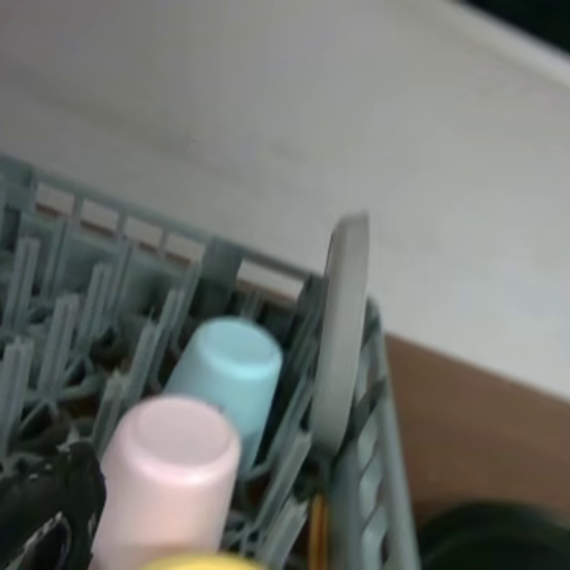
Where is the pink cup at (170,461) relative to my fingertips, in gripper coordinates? 8.0 centimetres left / 9.3 centimetres down / 9.4 centimetres forward.
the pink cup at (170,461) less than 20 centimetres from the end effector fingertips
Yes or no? Yes.
